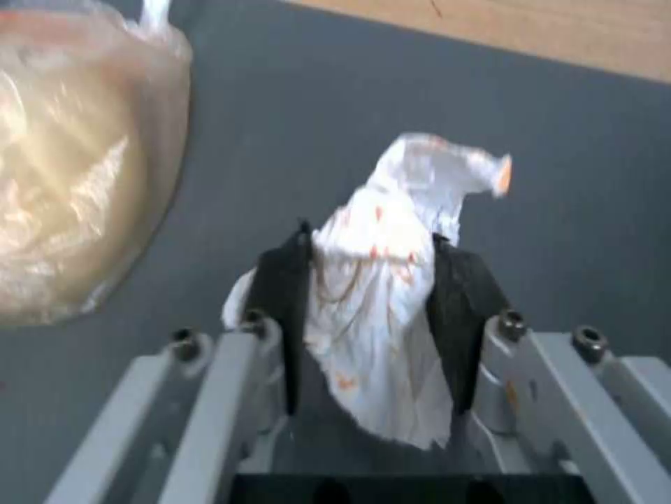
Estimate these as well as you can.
- For this image, is the crumpled white tissue at (381, 309) less than 5.5 in away from the camera?
1: No
2: Yes
- 2
- Please tell me the depth of the spot at (499, 402) as seen from the camera.
1: 3.2 in
2: 6.7 in
- 1
- What is the true 3D distance from the crumpled white tissue at (381, 309) to the spot at (164, 50)?
1: 7.1 in
2: 4.3 in
- 2
- What's the distance to the spot at (164, 50) from the camera position?
1: 5.1 in
2: 9.2 in
3: 2.8 in
- 1
